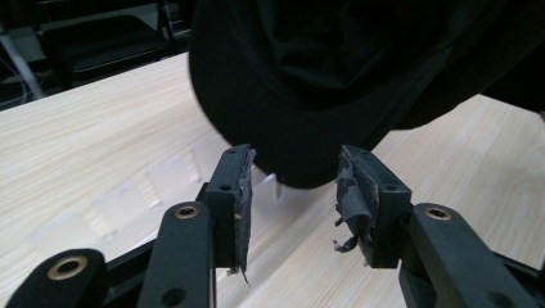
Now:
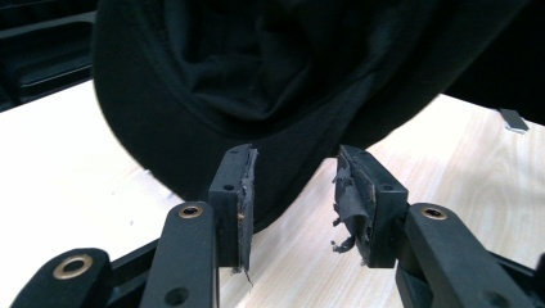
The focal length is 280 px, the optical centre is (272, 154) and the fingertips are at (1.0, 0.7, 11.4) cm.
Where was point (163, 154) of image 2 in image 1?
[238, 122]
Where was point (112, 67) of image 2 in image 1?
[206, 44]
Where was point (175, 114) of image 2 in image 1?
[252, 88]
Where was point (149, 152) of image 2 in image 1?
[226, 119]
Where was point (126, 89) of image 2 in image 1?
[215, 60]
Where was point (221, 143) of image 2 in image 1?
[293, 114]
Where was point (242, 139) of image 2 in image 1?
[314, 110]
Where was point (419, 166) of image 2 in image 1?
[456, 156]
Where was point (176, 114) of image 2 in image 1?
[254, 88]
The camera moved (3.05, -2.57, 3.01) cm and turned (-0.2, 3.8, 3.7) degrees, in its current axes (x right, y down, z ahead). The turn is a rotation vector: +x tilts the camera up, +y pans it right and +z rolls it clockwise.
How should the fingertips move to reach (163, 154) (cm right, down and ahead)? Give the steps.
Match in image 1: (238, 122)
Lens distortion: small
Corrected for the turn = (238, 122) rotated by (0.2, -3.8, -3.7) degrees = (217, 124)
Disparity in x = 217 - 163 = 54 px
Pixels from centre = 217 - 272 = -55 px
Depth = (focal length * move right - pixels from centre * move ahead) / disparity = (280 * 3.05 - (-55) * 3.01) / 54 = (854 - (-165.55)) / 54 = 1019.55 / 54 = 18.9 cm
Right of the camera = (x - centre x) * depth / focal length = (163 - 272) * 18.9 / 280 = -7.4 cm
Down from the camera = (y - centre y) * depth / focal length = (154 - 154) * 18.9 / 280 = 0.0 cm
From the fingertips = (right, down, depth) - fingertips = (-7.4, 0.0, 18.9) - (1.0, 0.7, 11.4) = (-8.4, -0.7, 7.5) cm
Would closing now pinch that exact spot? no
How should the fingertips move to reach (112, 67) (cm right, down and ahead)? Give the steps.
Match in image 1: (206, 44)
Lens distortion: small
Corrected for the turn = (206, 44) rotated by (0.2, -3.8, -3.7) degrees = (179, 46)
Disparity in x = 179 - 112 = 67 px
Pixels from centre = 179 - 272 = -93 px
Depth = (focal length * move right - pixels from centre * move ahead) / disparity = (280 * 3.05 - (-93) * 3.01) / 67 = (854 - (-279.93)) / 67 = 1133.93 / 67 = 16.9 cm
Right of the camera: about -9.8 cm
Down from the camera: about -5.3 cm
From the fingertips = (right, down, depth) - fingertips = (-9.8, -5.3, 16.9) - (1.0, 0.7, 11.4) = (-10.8, -6.0, 5.5) cm
Would closing now pinch that exact spot? no
